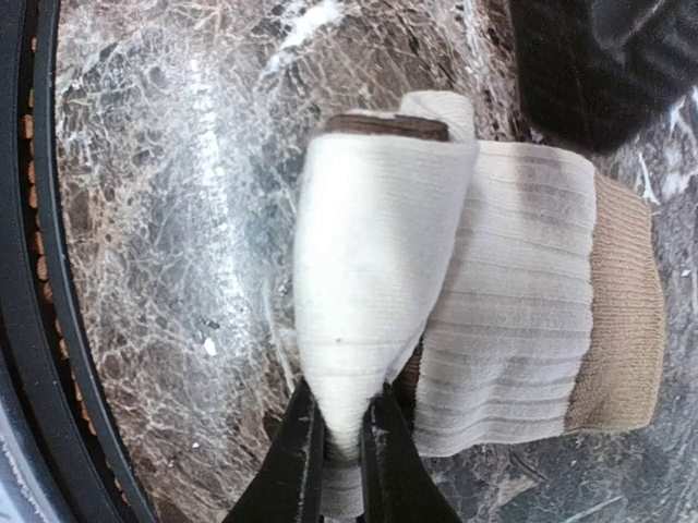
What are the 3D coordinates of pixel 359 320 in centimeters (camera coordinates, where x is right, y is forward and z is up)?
(0.4, 6.8, -1.1)

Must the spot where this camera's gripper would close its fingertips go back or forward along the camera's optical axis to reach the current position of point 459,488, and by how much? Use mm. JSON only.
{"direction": "forward", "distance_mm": 19}

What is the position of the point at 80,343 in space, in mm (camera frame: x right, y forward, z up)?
(-80, 95, -25)

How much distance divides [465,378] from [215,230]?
71 millimetres

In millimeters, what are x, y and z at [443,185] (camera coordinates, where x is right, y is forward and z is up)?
(19, 66, 14)

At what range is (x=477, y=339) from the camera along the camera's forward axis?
81mm

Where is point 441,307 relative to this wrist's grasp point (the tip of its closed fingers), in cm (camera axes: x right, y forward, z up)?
(2.2, 0.2, 2.0)

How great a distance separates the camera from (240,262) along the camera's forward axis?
0.091m

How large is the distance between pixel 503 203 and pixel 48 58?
14.4cm

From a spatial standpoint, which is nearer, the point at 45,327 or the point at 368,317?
the point at 368,317

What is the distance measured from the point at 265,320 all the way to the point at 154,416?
1.93 inches

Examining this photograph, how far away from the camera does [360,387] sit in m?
0.069

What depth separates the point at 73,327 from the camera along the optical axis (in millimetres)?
94

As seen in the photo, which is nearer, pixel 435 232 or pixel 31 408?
pixel 435 232

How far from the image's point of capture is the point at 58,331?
9.6cm

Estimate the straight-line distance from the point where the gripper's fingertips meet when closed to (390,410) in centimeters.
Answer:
1.9

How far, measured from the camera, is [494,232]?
83mm

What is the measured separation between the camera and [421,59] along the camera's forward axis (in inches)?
3.34

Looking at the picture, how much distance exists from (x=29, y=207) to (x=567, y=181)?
159 mm

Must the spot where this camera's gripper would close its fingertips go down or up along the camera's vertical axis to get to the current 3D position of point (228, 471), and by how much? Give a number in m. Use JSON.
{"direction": "down", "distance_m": 0.034}

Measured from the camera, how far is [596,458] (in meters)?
0.100

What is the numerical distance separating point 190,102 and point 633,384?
0.475 ft

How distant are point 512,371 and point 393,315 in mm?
39

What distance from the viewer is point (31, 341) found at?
0.311ft
